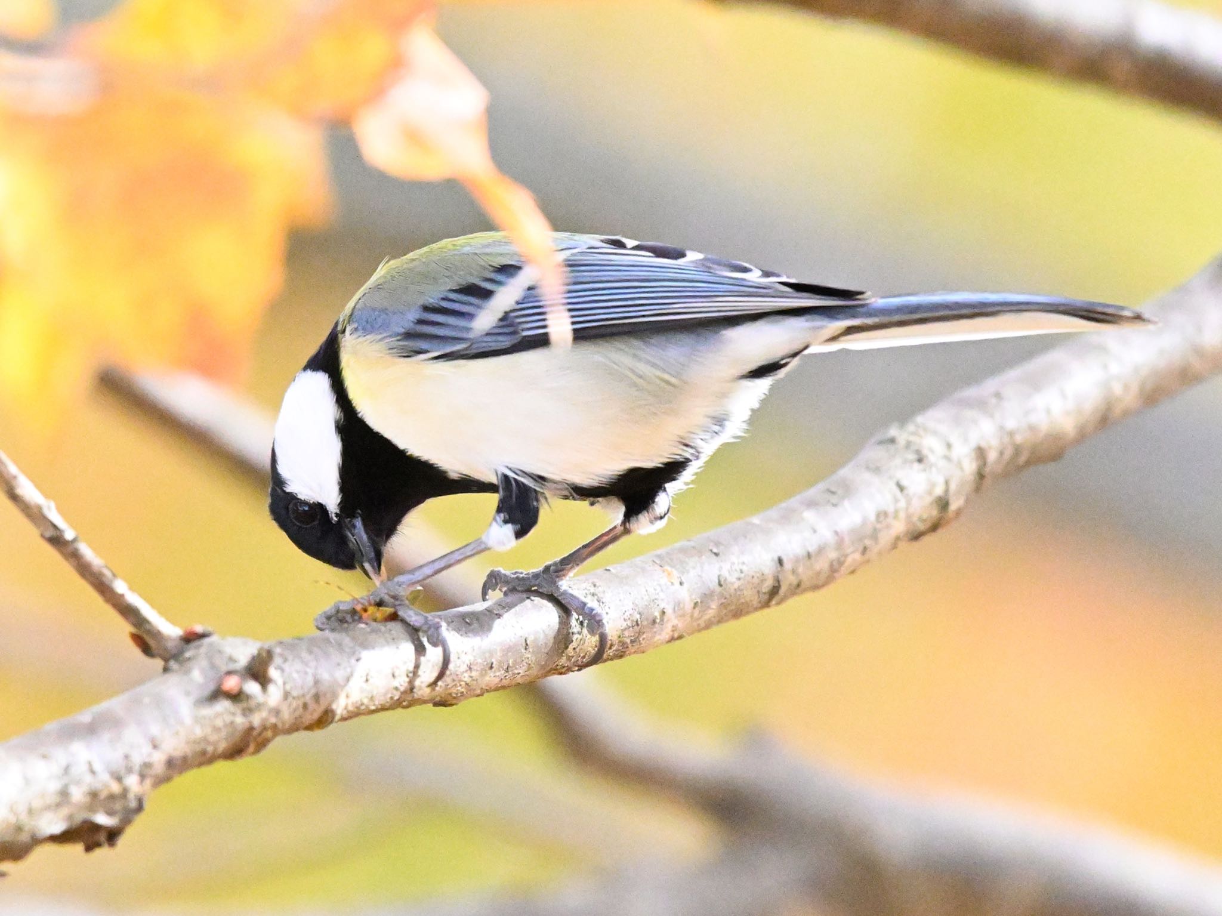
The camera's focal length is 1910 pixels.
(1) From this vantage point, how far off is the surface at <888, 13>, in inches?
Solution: Roughly 10.6 in.
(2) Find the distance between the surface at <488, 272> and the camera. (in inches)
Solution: Roughly 10.6 in.
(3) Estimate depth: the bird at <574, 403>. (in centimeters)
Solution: Roughly 25.0 cm.
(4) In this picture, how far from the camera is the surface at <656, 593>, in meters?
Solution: Roughly 0.231 m.
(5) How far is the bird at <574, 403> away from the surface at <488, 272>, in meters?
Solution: Roughly 0.029 m.
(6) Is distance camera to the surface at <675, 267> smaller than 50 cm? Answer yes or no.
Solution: Yes.
